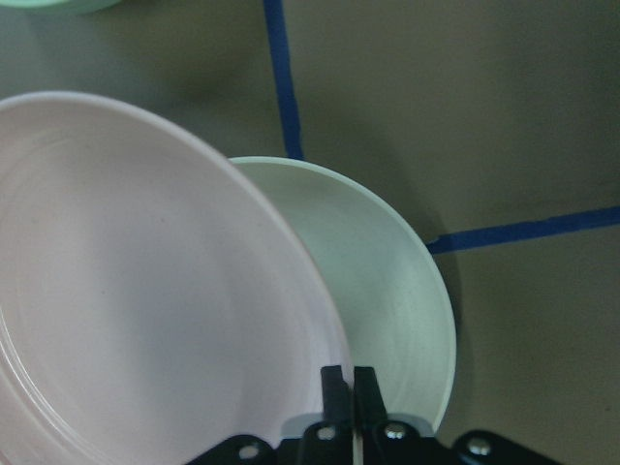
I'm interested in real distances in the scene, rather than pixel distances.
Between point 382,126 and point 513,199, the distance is 0.08 m.
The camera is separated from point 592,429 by 0.26 m.
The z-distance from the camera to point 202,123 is 0.25 m.
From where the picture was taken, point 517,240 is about 0.25 m away.
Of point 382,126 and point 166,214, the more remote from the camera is point 382,126.
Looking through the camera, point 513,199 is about 0.24 m away.
